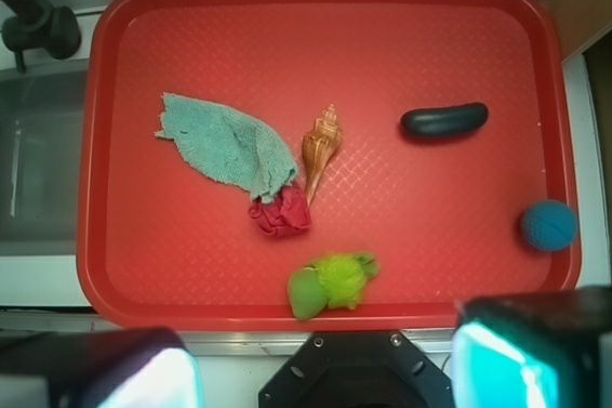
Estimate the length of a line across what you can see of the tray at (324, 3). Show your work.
Actual span ~ 40.2 cm
Edges: (82, 152), (571, 152)
Apparent span = 571 - 82 = 489 px
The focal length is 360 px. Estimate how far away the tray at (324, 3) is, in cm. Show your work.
Distance from the camera = focal length * actual span / apparent span = 360 * 40.2 / 489 = 29.6 cm
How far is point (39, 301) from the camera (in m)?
0.290
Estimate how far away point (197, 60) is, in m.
0.302
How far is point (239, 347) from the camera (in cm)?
28.7
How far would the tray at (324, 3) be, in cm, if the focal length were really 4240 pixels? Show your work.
Distance from the camera = focal length * actual span / apparent span = 4240 * 40.2 / 489 = 348.6 cm
